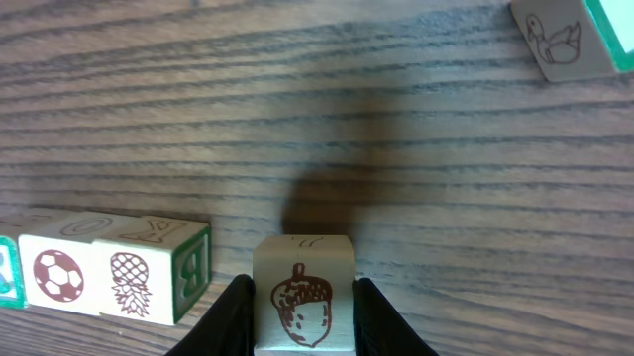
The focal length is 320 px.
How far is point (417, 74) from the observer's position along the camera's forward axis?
11.1cm

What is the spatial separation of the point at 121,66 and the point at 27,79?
0.046 m

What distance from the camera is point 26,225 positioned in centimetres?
12.5

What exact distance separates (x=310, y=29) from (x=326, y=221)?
0.235ft

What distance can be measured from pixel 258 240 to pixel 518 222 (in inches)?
3.93

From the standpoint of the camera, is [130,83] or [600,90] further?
[130,83]

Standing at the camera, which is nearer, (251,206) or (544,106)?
(544,106)

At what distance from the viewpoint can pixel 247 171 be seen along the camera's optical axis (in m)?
0.128

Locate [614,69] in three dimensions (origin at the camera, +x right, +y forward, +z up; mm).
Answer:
(73, 77, 26)

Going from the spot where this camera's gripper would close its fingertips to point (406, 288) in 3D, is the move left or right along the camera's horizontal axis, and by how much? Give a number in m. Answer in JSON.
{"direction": "right", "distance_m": 0.037}

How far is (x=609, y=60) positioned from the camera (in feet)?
0.252

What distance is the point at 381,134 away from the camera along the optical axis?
11.7 centimetres

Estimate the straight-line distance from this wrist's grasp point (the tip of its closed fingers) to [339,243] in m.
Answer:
0.018

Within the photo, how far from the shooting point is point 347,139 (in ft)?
0.393

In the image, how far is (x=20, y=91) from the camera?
0.137m

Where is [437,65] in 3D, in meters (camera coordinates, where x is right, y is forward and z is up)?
(0.042, 0.110, 0.038)

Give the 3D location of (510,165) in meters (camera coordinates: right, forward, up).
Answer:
(0.069, 0.112, 0.004)

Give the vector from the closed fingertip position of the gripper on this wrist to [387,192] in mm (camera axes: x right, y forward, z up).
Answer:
(28, 26, 29)

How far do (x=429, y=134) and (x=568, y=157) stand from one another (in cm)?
4.7

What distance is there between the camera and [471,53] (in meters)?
0.107

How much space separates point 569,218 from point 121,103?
17.6 centimetres

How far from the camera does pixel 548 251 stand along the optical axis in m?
0.116

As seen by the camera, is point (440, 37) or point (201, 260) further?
point (201, 260)

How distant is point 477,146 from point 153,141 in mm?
126

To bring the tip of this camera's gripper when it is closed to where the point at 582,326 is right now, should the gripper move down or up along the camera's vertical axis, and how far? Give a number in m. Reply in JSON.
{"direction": "down", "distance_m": 0.022}
